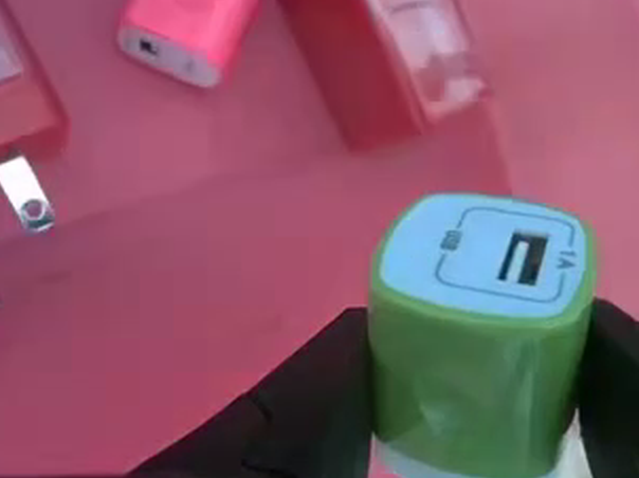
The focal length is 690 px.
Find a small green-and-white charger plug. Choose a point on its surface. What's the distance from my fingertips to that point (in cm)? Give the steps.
Where the fingertips would meet: at (479, 338), depth ~ 11.0 cm
Small green-and-white charger plug: at (479, 350), depth ~ 8.4 cm
Forward = object depth - fingertip depth = 8.4 - 11.0 = -2.6 cm
Right of the fingertips ~ -0.2 cm
Down from the fingertips ~ -0.3 cm
Total distance = sqrt(forward**2 + right**2 + down**2) = sqrt((-2.6)**2 + (-0.2)**2 + (-0.3)**2) = 2.6 cm
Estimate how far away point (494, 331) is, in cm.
8.3
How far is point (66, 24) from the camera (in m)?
0.177
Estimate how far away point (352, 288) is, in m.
0.216
